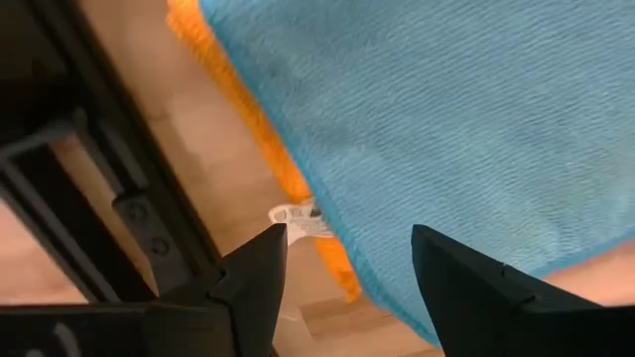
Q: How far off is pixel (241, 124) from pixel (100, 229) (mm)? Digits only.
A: 103
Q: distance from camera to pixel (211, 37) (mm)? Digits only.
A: 129
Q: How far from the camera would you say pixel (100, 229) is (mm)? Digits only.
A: 176
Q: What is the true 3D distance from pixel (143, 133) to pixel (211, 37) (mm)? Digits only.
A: 58
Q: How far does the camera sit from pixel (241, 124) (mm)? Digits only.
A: 151
